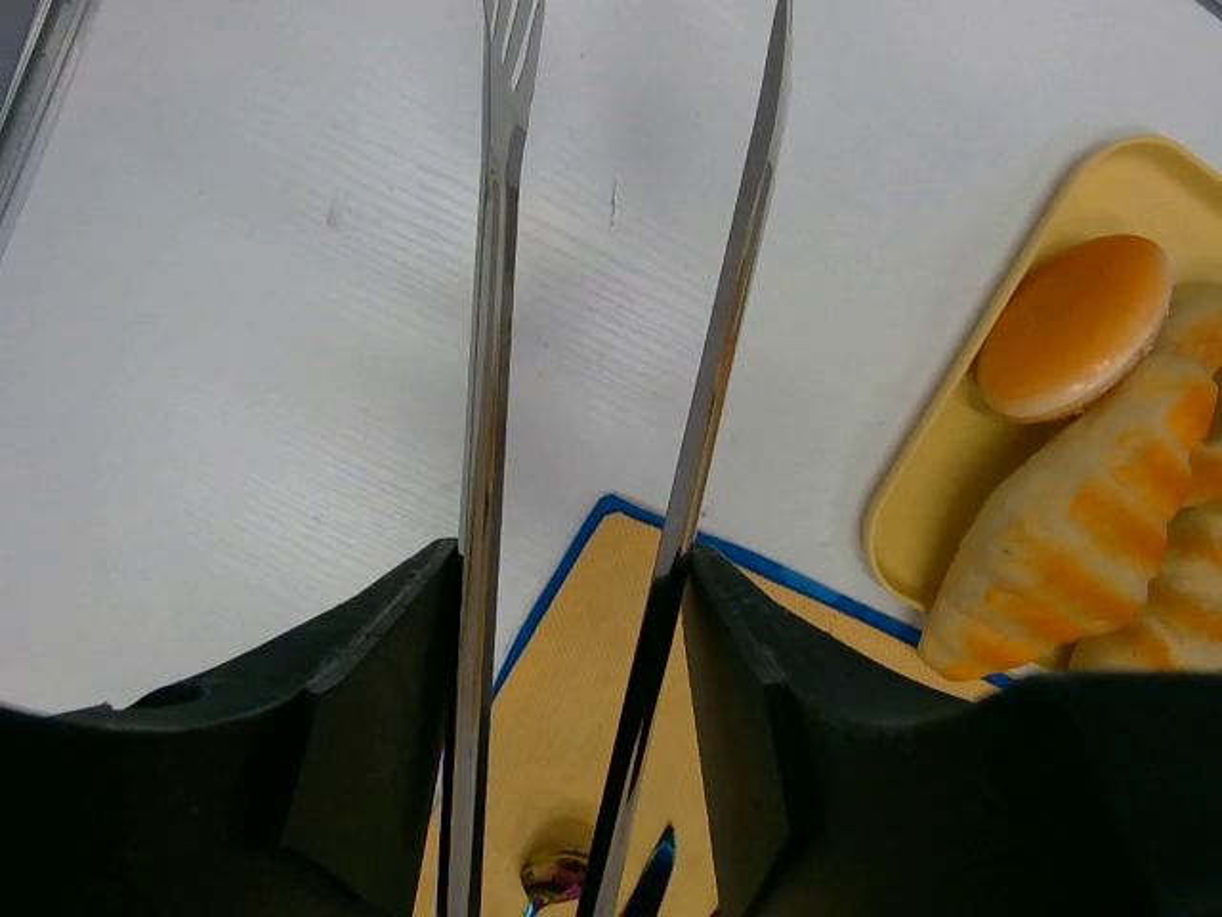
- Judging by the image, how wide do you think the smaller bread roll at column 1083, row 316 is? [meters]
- Roughly 0.06 m.
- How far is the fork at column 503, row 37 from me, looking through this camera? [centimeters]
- Close to 28 cm.
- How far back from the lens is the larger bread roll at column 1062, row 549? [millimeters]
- 277 mm, roughly.
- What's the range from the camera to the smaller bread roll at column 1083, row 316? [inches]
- The camera is 11 in from the smaller bread roll at column 1083, row 316.
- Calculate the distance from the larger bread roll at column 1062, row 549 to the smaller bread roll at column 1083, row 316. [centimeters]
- 9 cm
